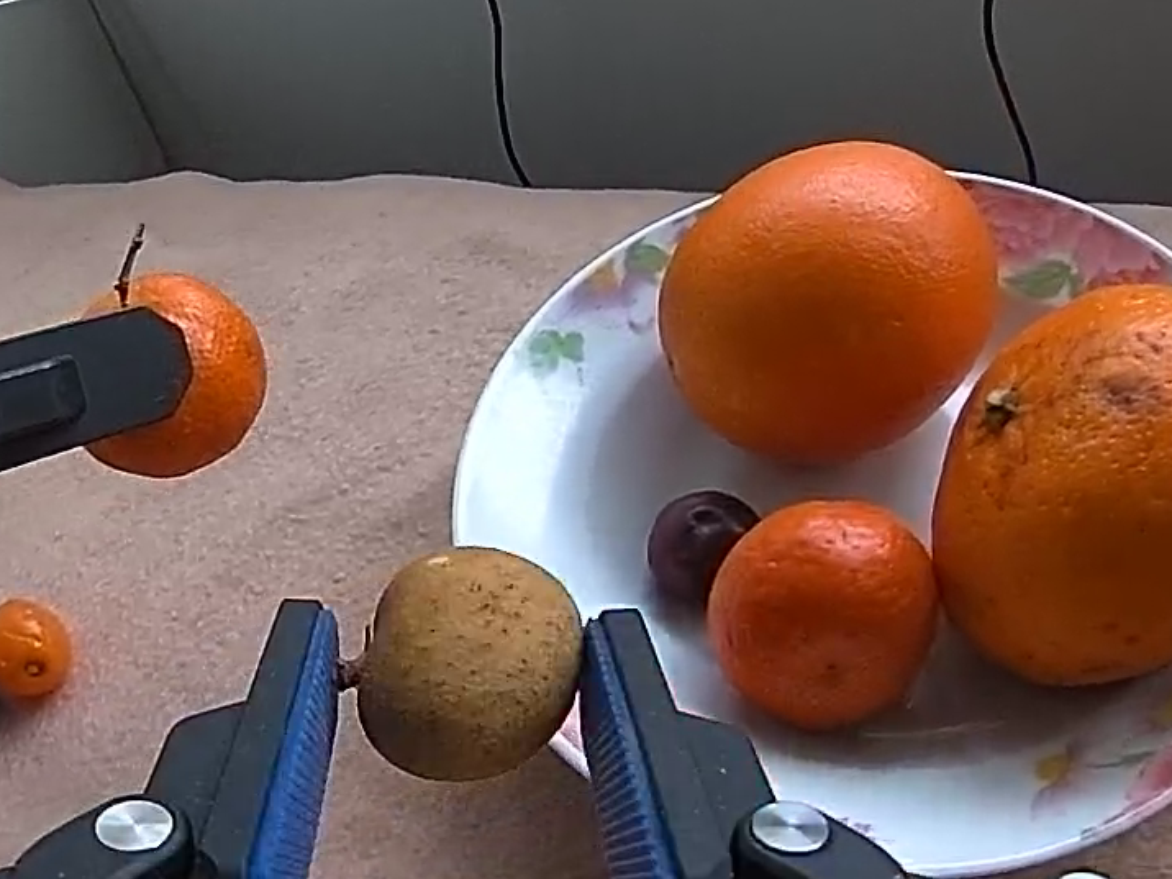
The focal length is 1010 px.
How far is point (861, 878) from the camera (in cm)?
6.8
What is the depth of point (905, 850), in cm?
12.7
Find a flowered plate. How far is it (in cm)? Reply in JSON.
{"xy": [982, 776], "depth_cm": 14.0}
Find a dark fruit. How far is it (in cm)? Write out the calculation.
Position in the image: (690, 538)
Endpoints: (661, 590), (724, 492)
Apparent span = √((724 − 661)² + (590 − 492)²) = 117 px
Actual span ≈ 2.4 cm
Depth = focal length × actual span ÷ apparent span = 1010 × 2.4 ÷ 117 = 20.7 cm
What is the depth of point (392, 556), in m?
0.240
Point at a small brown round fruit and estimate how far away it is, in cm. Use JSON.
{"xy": [472, 635], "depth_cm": 10.6}
